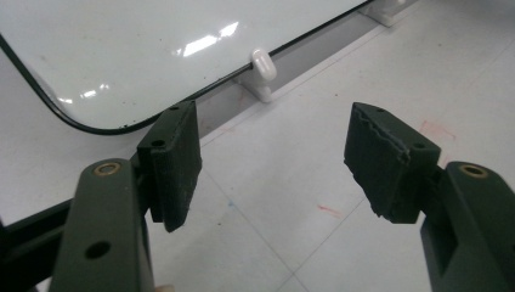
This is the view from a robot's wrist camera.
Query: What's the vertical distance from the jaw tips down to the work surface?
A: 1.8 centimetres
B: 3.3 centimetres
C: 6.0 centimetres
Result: C: 6.0 centimetres
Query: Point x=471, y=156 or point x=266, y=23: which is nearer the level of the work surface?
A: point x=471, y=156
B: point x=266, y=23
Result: A: point x=471, y=156
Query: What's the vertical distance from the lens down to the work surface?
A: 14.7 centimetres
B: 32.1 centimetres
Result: A: 14.7 centimetres
